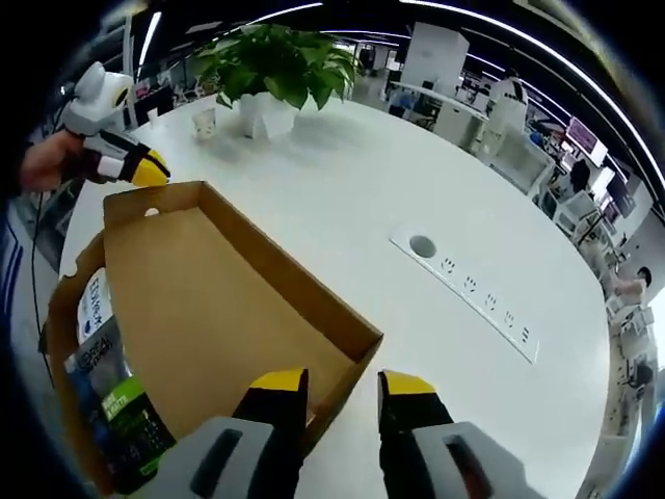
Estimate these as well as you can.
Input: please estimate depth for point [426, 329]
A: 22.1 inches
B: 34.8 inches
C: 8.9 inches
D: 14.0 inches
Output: C
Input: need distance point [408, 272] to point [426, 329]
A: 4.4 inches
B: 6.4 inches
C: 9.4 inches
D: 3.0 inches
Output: D
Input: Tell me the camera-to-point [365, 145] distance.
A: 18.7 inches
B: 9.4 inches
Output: A
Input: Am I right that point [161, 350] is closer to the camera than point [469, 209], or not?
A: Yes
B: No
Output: A
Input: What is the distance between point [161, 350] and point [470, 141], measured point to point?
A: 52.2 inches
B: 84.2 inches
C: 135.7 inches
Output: C
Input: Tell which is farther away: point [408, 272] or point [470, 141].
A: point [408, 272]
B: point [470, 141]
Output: B
